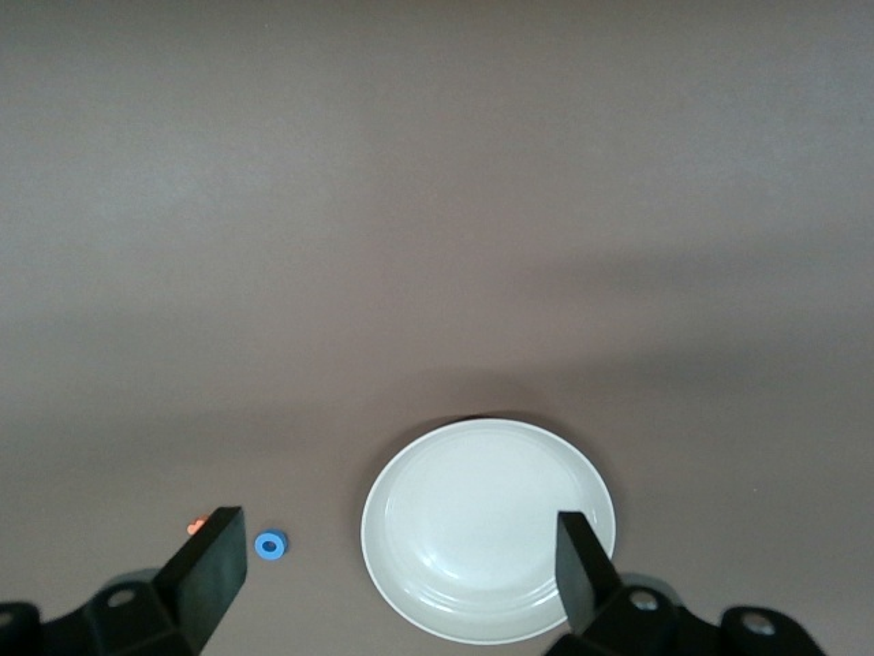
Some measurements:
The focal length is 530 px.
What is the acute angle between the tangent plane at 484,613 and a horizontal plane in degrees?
24°
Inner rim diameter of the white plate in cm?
18.9 centimeters
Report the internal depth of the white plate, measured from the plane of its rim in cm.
1.9 centimeters
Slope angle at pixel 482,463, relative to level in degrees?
2°
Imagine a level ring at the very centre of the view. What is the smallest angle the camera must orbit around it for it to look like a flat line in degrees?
78°
